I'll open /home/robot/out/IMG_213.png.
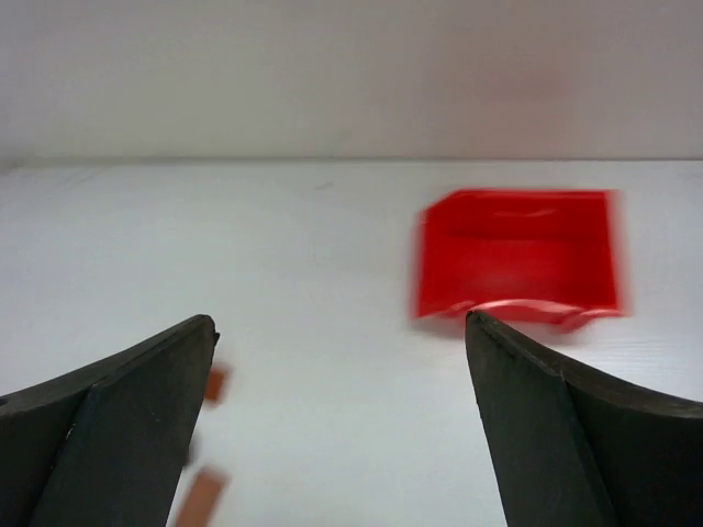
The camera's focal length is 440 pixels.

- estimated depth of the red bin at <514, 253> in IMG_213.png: 46.4 centimetres.
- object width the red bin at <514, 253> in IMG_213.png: 12.4 centimetres.
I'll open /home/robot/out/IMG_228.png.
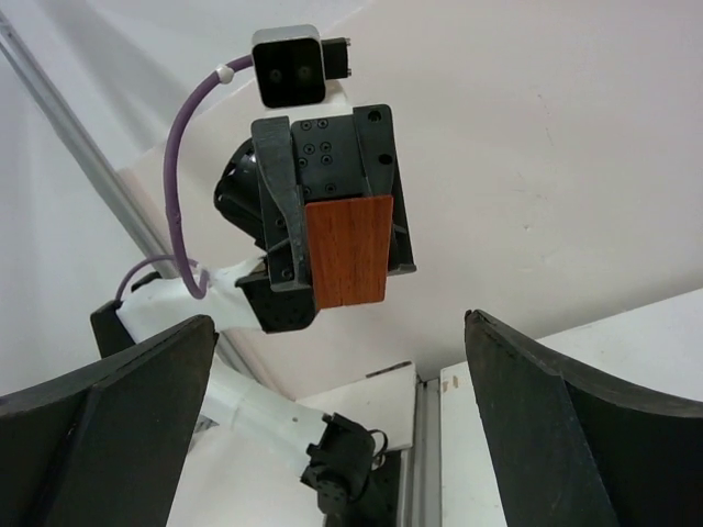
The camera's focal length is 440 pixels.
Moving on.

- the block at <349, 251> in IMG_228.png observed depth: 16.8 centimetres.
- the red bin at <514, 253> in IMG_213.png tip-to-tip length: 19.6 centimetres.
